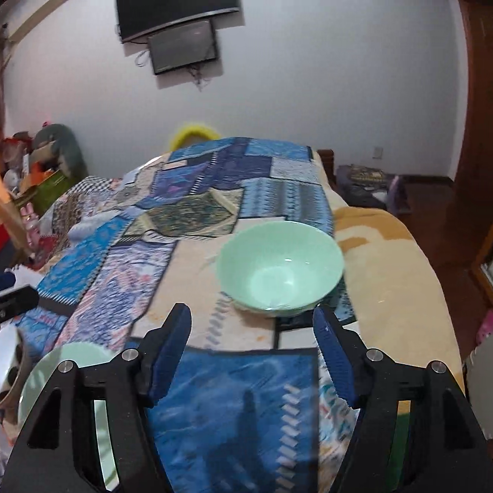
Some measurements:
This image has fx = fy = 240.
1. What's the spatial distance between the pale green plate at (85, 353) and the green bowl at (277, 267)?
about 27 centimetres
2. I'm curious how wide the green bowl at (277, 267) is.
about 14 centimetres
